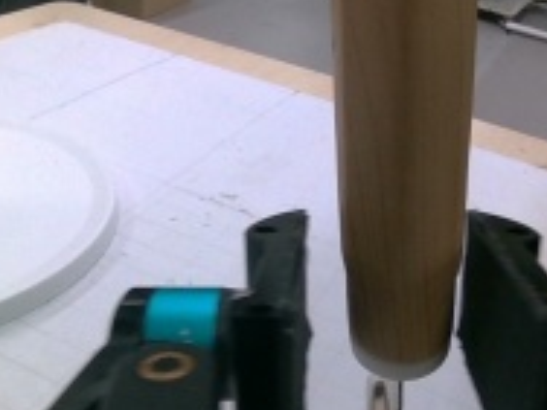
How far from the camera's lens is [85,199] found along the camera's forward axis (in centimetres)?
36.3

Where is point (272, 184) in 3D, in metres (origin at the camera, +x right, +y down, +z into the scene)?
(0.000, -0.013, 0.416)

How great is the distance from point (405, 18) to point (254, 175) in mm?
347

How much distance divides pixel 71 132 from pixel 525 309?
41.2cm

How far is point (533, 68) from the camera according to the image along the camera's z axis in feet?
8.689

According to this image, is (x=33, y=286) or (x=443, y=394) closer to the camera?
(x=443, y=394)

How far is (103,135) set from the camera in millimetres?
451

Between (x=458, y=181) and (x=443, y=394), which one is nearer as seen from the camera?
(x=458, y=181)

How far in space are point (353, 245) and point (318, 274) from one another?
0.824ft

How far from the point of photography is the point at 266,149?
457 mm

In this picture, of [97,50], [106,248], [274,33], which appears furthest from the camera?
[274,33]

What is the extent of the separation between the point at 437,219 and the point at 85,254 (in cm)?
26.5

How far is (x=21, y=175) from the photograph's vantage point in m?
0.375

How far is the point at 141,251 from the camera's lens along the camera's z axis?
344 mm

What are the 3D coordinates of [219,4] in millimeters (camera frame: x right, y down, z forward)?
(-231, -887, 2870)

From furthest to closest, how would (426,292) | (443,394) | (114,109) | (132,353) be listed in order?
(114,109), (443,394), (426,292), (132,353)

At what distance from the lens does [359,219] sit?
0.300 feet

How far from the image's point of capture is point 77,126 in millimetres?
457

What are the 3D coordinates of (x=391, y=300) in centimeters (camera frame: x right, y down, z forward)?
(1.8, 1.4, 9.4)

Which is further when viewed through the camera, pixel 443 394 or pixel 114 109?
pixel 114 109

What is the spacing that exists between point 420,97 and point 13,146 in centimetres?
36.8

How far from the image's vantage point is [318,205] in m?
0.402

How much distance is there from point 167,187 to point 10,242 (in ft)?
0.346
